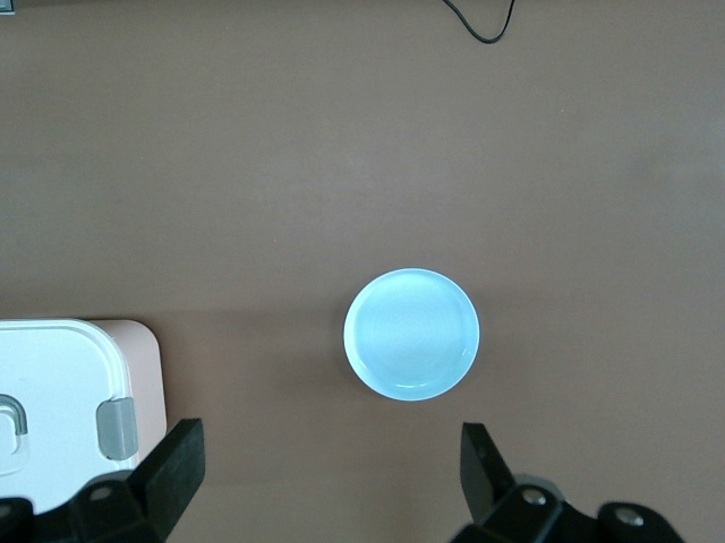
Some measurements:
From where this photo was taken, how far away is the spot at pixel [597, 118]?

Somewhere near 58.8 cm.

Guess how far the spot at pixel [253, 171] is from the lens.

Close to 59.4 cm.

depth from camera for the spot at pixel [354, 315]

59.5 cm.

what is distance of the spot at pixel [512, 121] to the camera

Close to 58.9 cm.

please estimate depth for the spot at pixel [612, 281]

Roughly 60.8 cm from the viewpoint.

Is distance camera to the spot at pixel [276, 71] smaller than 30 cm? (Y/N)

N

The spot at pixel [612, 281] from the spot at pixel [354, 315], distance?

I'd say 36.3 cm.

